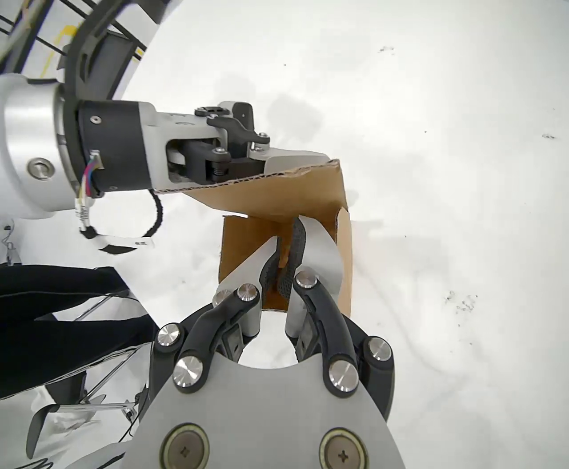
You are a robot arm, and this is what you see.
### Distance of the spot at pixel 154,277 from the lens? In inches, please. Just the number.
13

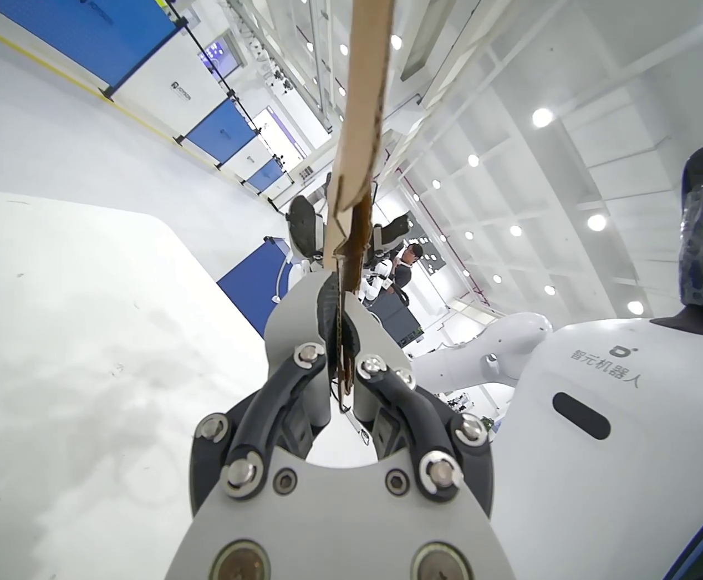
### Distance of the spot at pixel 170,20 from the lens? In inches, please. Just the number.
90

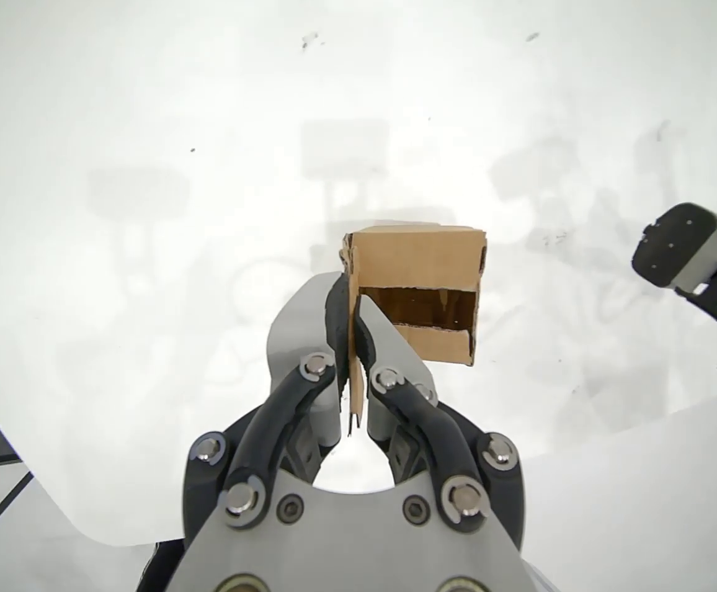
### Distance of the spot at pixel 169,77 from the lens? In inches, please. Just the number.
8

